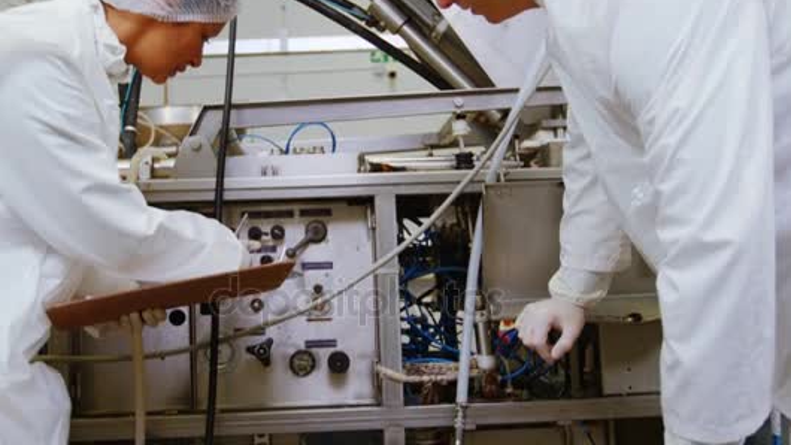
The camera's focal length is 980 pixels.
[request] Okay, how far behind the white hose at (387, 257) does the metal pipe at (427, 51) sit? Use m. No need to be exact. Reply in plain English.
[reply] Looks like 0.4m.
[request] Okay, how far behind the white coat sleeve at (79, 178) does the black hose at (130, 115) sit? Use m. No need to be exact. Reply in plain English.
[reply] Looks like 0.7m.
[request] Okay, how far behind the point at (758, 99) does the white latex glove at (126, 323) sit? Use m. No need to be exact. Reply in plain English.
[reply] Looks like 0.5m.
